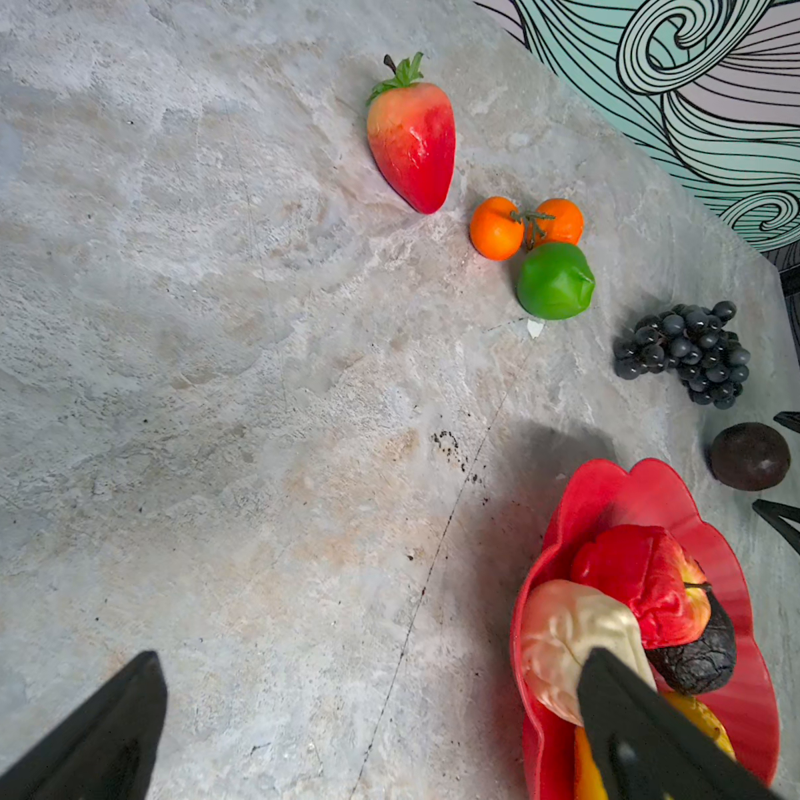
To be at the strawberry located at (411, 109), must the dark wrinkled fruit located at (749, 448) go farther from the camera or closer to it? -> closer
right or left: where does the fruit bowl located at (611, 495) have to go to get to the dark wrinkled fruit located at (749, 448)? -> right
Taking the strawberry located at (411, 109) as the fixed target, in which direction, right or left, must the dark wrinkled fruit located at (749, 448) travel within the frame? -> left
